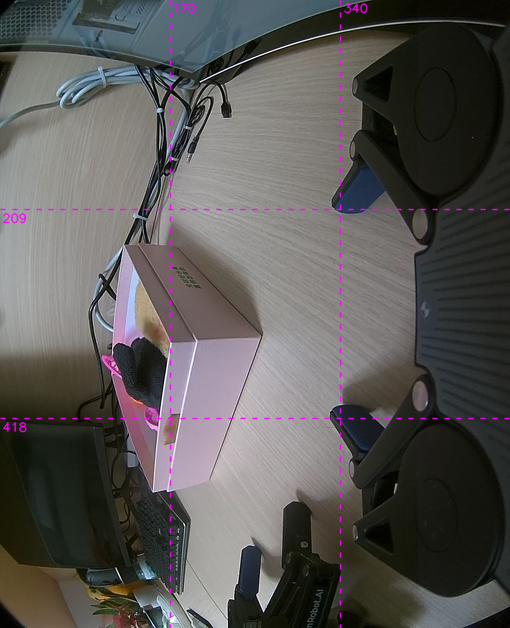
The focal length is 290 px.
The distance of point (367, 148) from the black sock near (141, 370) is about 0.246 meters.
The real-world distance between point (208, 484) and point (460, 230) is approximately 0.338 meters.
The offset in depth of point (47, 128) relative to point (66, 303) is -0.138 meters.
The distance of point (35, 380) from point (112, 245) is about 0.296 meters.
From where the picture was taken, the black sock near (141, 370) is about 0.247 meters away.
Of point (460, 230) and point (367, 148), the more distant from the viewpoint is point (367, 148).
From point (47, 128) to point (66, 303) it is 0.271 meters.
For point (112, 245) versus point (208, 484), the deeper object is point (112, 245).
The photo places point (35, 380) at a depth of 0.405 meters.
